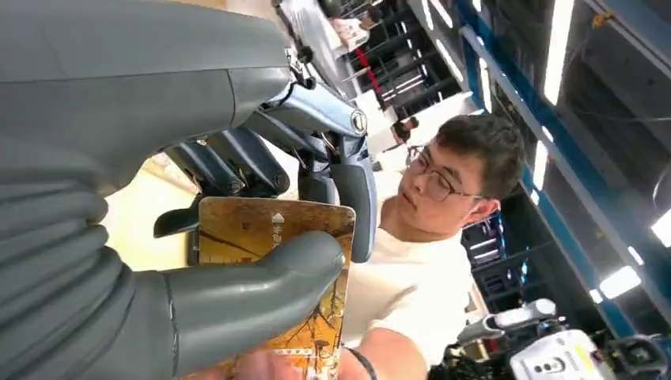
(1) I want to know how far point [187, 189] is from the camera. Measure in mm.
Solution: 509 mm
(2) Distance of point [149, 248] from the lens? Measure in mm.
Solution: 413 mm
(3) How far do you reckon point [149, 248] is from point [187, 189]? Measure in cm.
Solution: 12.0 cm
